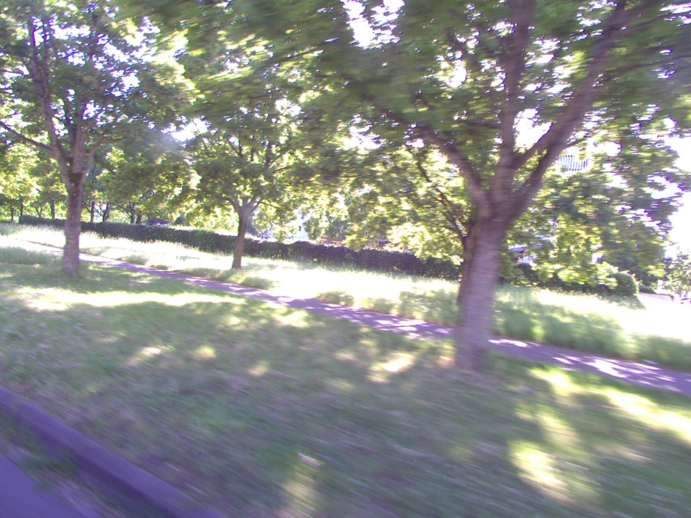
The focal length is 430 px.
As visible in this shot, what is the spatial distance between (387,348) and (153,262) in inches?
657

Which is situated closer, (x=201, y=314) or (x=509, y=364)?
(x=509, y=364)

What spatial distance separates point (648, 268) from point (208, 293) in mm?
13012

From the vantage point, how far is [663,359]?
7.95m

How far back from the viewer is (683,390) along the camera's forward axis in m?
6.09

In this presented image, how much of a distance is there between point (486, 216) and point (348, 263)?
3147 centimetres

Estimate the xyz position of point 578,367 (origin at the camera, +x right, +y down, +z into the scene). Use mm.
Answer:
(3813, 1718, 6904)

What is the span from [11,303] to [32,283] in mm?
2720

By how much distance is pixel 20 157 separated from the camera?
54.0 feet

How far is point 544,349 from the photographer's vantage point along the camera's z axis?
842 centimetres

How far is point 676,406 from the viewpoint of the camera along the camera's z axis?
16.3 ft

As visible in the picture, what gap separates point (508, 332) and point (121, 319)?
26.0ft

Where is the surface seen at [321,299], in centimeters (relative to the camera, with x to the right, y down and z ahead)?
(-77, 123, 1345)

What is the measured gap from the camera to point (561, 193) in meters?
11.6

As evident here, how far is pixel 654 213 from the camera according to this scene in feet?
45.5

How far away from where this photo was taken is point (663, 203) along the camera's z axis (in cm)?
1173

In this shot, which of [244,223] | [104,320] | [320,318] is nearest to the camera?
[104,320]

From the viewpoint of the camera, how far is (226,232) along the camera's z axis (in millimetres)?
45996

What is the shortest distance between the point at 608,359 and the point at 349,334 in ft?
16.2

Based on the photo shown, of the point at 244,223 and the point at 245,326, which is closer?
the point at 245,326

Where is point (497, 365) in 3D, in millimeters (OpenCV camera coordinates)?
(2228, 1504, 6193)

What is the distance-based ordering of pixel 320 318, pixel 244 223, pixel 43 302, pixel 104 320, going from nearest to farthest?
1. pixel 104 320
2. pixel 43 302
3. pixel 320 318
4. pixel 244 223
